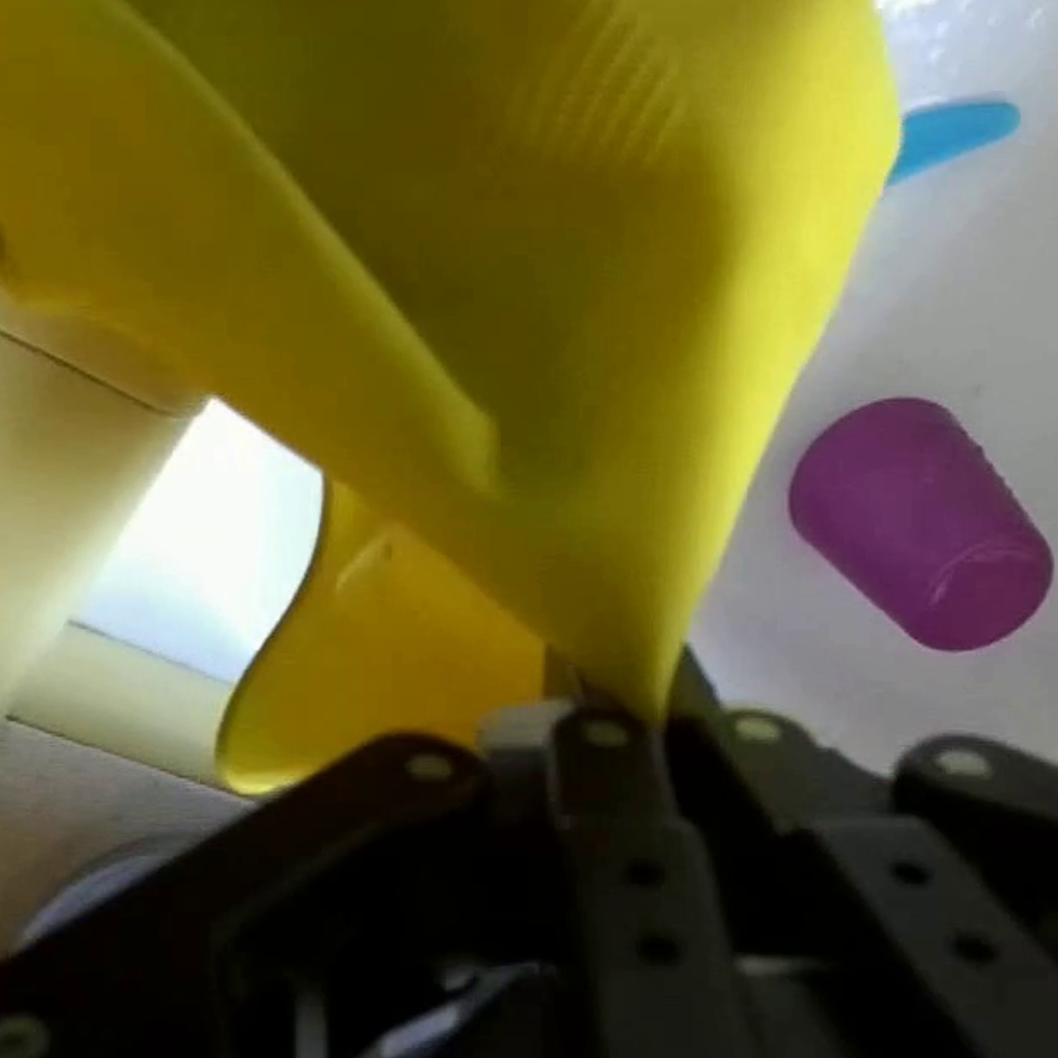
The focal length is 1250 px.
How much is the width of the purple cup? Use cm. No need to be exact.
7 cm

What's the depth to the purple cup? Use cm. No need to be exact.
46 cm

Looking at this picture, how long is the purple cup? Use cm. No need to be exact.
10 cm

